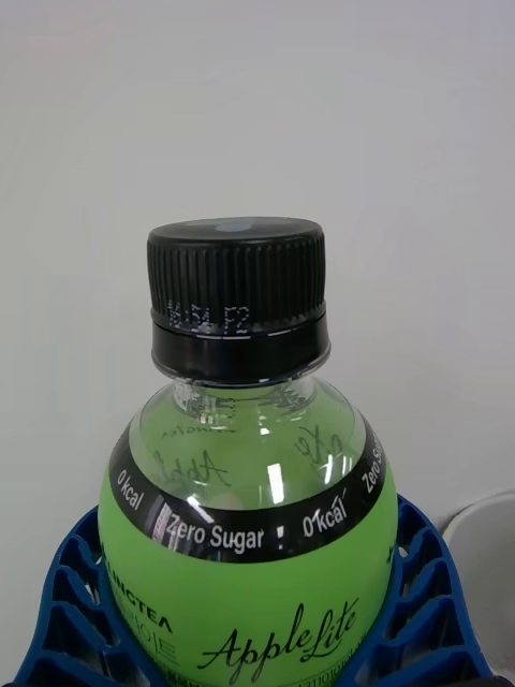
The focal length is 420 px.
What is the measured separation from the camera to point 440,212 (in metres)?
0.261

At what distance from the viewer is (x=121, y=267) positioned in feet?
0.692

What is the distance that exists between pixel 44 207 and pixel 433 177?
214 mm

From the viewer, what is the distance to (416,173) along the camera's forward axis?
0.805 feet

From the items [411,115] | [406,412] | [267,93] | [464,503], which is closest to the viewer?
[267,93]

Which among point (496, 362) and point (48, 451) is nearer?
point (48, 451)

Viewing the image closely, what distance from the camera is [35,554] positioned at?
0.835ft

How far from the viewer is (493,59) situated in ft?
0.744

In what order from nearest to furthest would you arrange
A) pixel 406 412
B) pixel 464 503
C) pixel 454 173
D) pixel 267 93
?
pixel 267 93, pixel 454 173, pixel 406 412, pixel 464 503

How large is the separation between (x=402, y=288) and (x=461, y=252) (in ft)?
0.157

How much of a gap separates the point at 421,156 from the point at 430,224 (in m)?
0.042

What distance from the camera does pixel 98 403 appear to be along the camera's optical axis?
23.4 centimetres

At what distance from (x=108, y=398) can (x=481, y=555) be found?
362 millimetres

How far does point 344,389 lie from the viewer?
0.286 meters

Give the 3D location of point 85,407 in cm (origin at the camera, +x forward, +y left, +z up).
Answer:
(23.2, 9.4, -3.4)

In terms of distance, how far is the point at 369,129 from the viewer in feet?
0.741

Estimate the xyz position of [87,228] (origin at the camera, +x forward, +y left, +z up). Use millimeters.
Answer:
(198, 80, 56)

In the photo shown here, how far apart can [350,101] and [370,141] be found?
0.93 inches

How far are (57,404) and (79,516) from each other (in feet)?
0.255

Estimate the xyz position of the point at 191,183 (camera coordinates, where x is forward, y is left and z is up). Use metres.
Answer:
(0.207, 0.032, 0.080)

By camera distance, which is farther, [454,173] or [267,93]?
[454,173]

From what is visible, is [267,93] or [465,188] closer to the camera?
[267,93]

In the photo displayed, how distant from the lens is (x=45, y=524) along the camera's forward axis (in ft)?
0.818
